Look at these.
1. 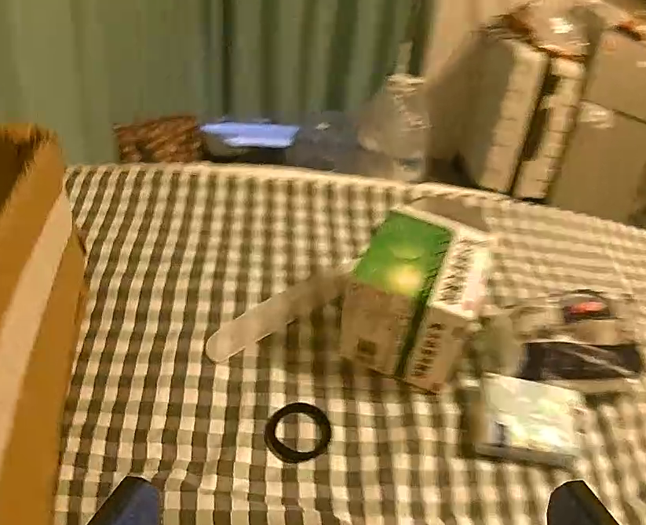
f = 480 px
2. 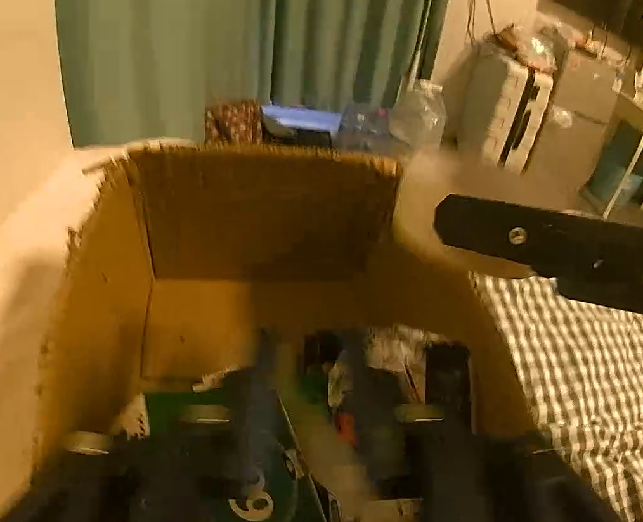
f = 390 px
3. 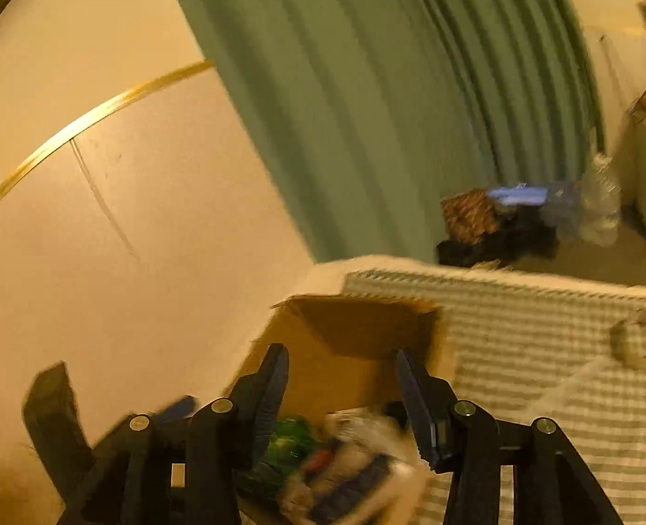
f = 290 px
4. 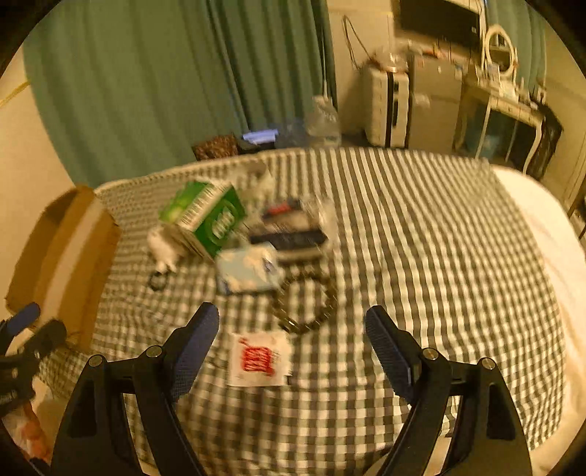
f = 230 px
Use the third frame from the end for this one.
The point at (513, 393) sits 0.179 meters from the camera.
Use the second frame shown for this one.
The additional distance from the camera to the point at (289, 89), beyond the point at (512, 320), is 1.463 meters.
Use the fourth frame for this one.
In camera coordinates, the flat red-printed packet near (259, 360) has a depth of 0.217 meters.
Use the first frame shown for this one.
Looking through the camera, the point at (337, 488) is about 0.261 meters away.
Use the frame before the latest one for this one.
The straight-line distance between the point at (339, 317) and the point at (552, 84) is 1.834 meters.
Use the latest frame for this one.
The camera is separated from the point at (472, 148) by 1.331 meters.
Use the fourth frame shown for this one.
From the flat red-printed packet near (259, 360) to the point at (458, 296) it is 0.253 meters.
